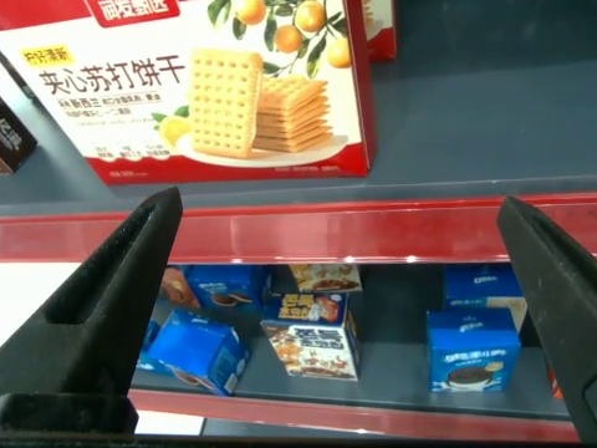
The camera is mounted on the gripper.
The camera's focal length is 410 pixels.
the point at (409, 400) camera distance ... 537 mm.
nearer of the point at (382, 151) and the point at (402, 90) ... The point at (382, 151).
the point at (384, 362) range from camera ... 575 mm.
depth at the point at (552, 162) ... 226 mm.
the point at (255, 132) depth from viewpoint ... 238 mm.
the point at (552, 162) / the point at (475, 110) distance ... 66 mm.
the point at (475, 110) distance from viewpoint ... 271 mm.
